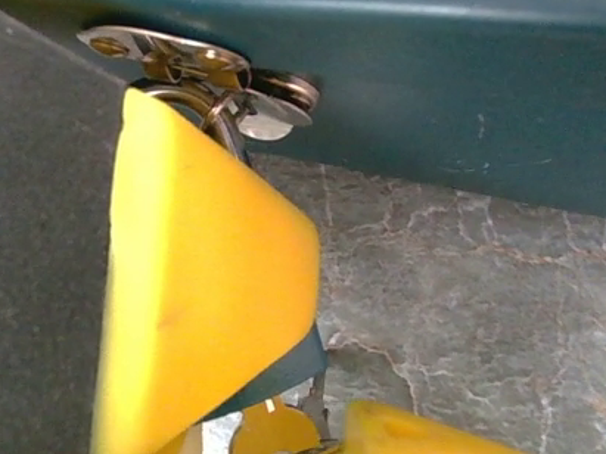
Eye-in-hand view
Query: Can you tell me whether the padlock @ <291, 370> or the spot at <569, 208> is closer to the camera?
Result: padlock @ <291, 370>
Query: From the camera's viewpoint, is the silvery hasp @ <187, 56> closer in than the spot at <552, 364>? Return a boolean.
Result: true
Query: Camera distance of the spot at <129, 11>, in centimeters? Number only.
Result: 6.2
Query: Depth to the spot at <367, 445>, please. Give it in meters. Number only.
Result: 0.077
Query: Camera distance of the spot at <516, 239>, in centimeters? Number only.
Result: 11.8
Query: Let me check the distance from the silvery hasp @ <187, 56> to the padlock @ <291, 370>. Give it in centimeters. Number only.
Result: 4.4
